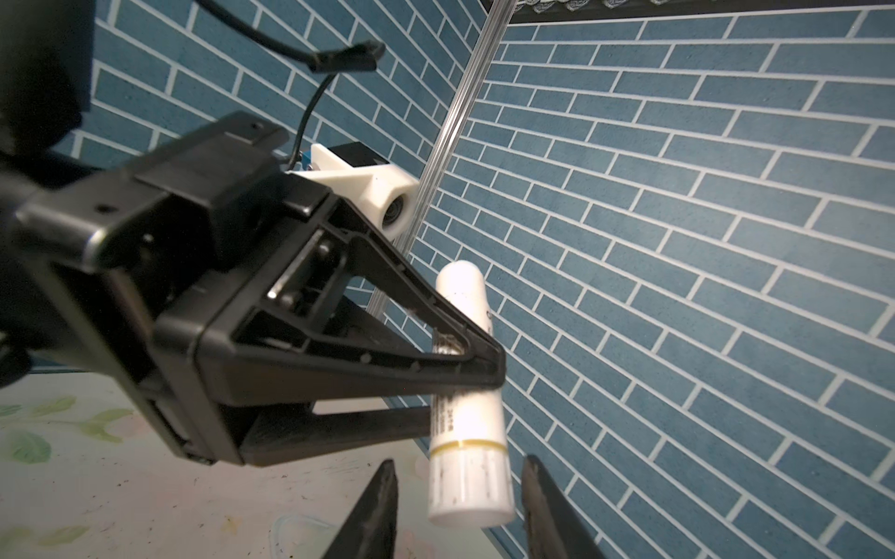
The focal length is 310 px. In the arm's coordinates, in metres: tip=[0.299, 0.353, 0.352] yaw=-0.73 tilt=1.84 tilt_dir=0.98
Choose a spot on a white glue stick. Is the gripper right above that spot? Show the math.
White glue stick: pixel (467, 436)
Where the gripper would land: (451, 473)
Offset right in the image ~ -0.001 m
Offset up in the image ~ -0.001 m
Image right, in the arm's axes = (cos(yaw), sin(yaw)) = (cos(-0.73), sin(-0.73)) = (0.745, -0.667)
Image up, in the arm's axes = (-sin(yaw), cos(yaw)) = (0.667, 0.745)
Move = offset right * image right + offset up * image up = -0.001 * (0.745, -0.667) + (-0.001) * (0.667, 0.745) = (-0.001, 0.000) m
Target = tip + move = (0.299, 0.353) + (-0.001, 0.000) = (0.298, 0.353) m
Length of the move = sqrt((-0.001)**2 + 0.000**2) = 0.001 m
Lined up (within 0.02 m)? 0.001 < 0.02, so yes
